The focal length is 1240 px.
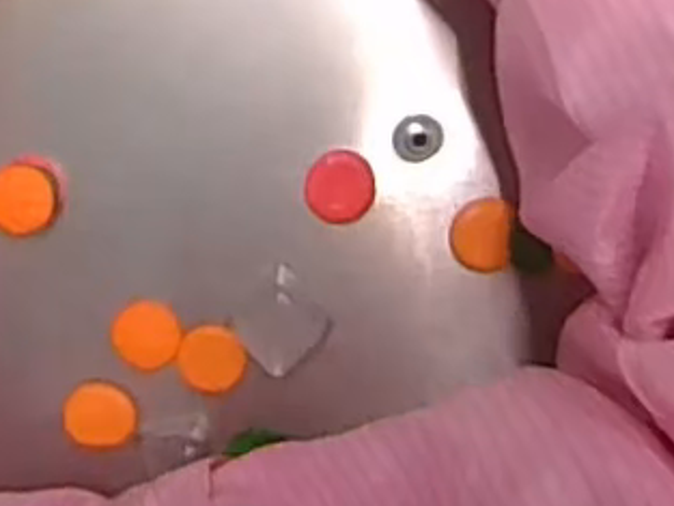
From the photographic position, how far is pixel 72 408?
0.513m

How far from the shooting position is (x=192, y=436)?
1.681ft

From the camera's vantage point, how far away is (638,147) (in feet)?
1.174

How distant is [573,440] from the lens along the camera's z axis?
322 mm

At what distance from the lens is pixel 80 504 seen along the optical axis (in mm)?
466

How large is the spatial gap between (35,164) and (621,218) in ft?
0.772

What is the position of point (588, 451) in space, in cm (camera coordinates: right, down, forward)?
(6.2, 4.9, 31.6)

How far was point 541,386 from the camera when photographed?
354 millimetres

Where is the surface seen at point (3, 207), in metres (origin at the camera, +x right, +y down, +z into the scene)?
(-0.131, -0.018, 0.481)

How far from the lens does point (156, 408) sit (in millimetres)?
515

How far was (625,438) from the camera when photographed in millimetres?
317

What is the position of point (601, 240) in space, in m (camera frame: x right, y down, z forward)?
(0.080, -0.004, 0.383)

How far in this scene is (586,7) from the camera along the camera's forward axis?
1.235 ft

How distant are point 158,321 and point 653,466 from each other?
0.254 m
